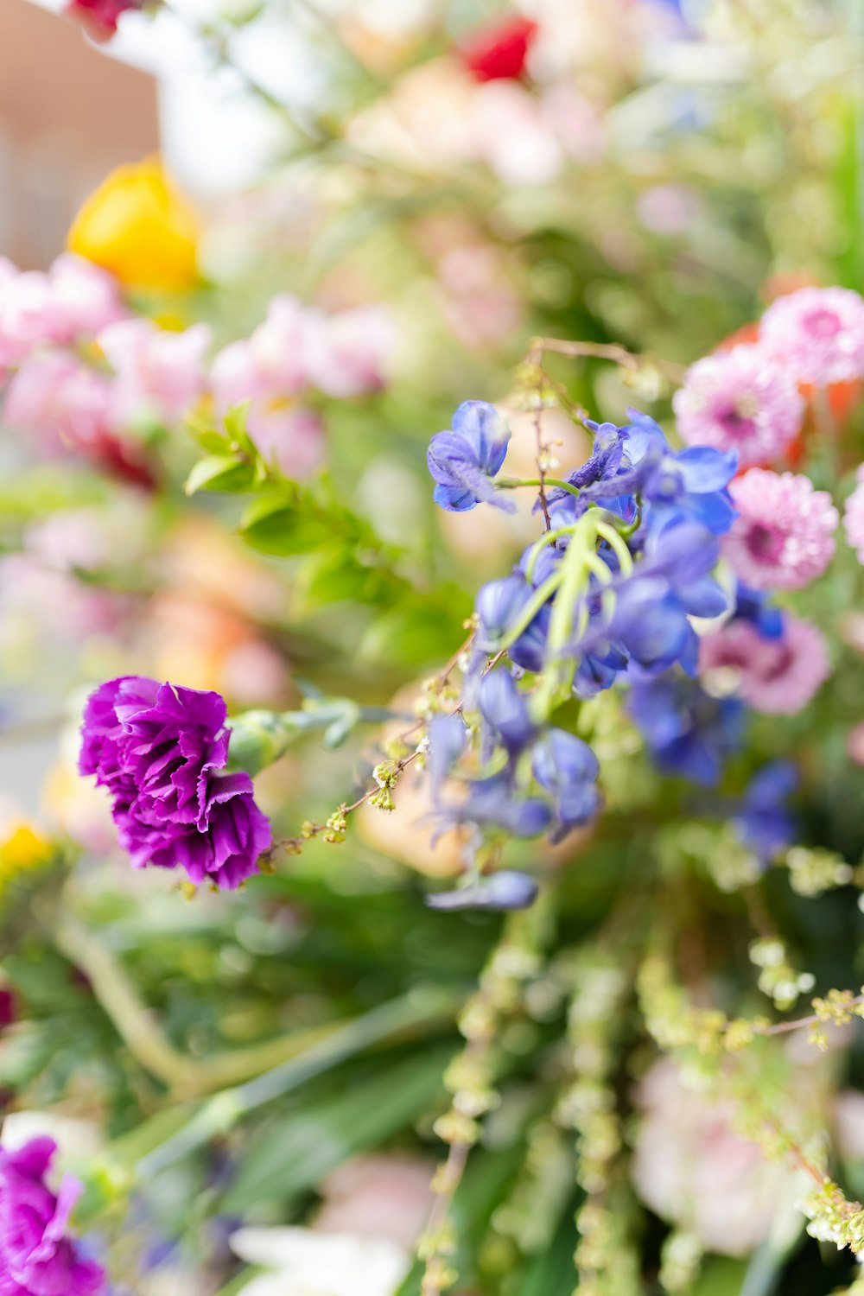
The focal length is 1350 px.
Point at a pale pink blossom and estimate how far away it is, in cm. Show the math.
Pixel: (703, 1165)
Edges: (641, 1083), (758, 1243)
Size in pixels = sqrt((758 - 641)^2 + (1243 - 1083)^2) = 198 px
Real size: about 6.6 cm
Distance = focal length * real size / size in pixels = 1350 * 6.6 / 198 = 45.0 cm
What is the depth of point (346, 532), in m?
0.417
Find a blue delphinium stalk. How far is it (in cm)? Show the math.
Pixel: (584, 632)
Edges: (498, 904), (646, 417)
Size in pixels = sqrt((646 - 498)^2 + (904 - 417)^2) = 509 px
Real size: about 10.7 cm
Distance = focal length * real size / size in pixels = 1350 * 10.7 / 509 = 28.4 cm
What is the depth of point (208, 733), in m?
0.306
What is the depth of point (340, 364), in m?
0.509
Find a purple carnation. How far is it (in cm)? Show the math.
Pixel: (173, 779)
Edges: (108, 683), (240, 883)
Size in pixels = sqrt((240 - 108)^2 + (883 - 683)^2) = 240 px
Real size: about 5.4 cm
Distance = focal length * real size / size in pixels = 1350 * 5.4 / 240 = 30.4 cm
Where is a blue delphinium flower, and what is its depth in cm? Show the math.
Pixel: (669, 479)
Edges: (619, 466), (729, 495)
Size in pixels = sqrt((729 - 619)^2 + (495 - 466)^2) = 114 px
Real size: about 2.5 cm
Distance = focal length * real size / size in pixels = 1350 * 2.5 / 114 = 29.6 cm
